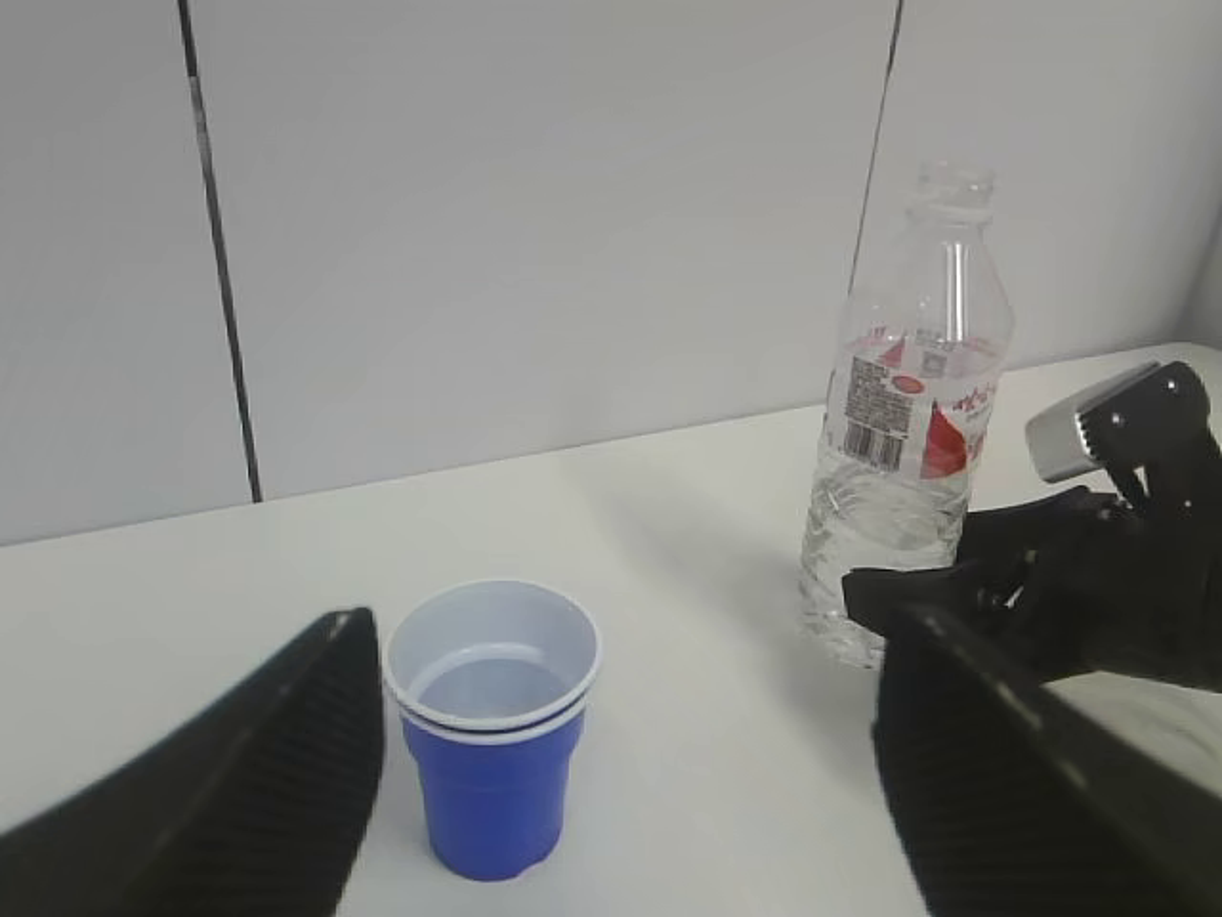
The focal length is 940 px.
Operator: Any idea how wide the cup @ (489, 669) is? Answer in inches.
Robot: 2.4
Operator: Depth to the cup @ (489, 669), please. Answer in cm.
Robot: 36.0
